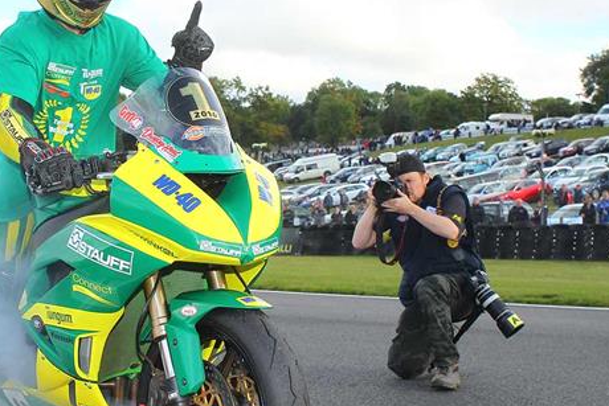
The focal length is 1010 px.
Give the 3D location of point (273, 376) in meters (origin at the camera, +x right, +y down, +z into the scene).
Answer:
(-0.10, 0.55, 3.17)

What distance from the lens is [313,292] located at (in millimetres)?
14758

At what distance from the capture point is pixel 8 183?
4213 mm

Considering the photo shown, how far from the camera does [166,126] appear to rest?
357 cm

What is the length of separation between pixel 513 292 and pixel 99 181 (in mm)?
11249

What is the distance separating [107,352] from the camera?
12.2ft

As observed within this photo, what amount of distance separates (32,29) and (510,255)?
19.8 metres

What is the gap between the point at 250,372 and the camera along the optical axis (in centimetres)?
323

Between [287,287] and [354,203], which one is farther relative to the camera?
[354,203]

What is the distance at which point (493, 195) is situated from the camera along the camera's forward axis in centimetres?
3789

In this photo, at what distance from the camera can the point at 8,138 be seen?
383cm

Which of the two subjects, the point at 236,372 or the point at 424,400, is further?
the point at 424,400

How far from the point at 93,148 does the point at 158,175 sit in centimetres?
120

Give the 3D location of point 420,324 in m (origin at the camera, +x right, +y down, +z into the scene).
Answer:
(0.79, 0.84, 6.95)

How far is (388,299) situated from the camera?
13500 millimetres

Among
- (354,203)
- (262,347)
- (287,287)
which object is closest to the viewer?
(262,347)

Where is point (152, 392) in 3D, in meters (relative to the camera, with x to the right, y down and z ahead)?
(-0.53, 0.66, 3.48)

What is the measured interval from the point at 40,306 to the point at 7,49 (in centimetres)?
108

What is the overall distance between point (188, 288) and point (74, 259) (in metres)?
0.52

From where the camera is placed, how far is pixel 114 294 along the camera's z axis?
3.46 metres

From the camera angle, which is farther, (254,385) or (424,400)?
(424,400)

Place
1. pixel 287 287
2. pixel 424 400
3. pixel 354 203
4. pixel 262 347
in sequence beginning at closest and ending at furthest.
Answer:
pixel 262 347 → pixel 424 400 → pixel 287 287 → pixel 354 203

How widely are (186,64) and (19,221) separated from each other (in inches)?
40.5
